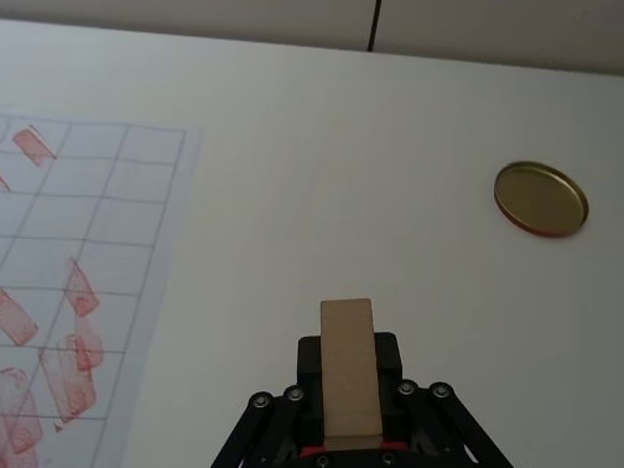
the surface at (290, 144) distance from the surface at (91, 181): 5.2in
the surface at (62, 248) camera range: 11.1in
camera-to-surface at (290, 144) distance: 13.6in
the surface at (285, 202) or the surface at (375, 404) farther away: the surface at (285, 202)
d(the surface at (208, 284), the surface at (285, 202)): 2.9in
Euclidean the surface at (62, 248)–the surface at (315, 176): 6.3in
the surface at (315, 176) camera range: 13.0in
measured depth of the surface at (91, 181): 12.3in
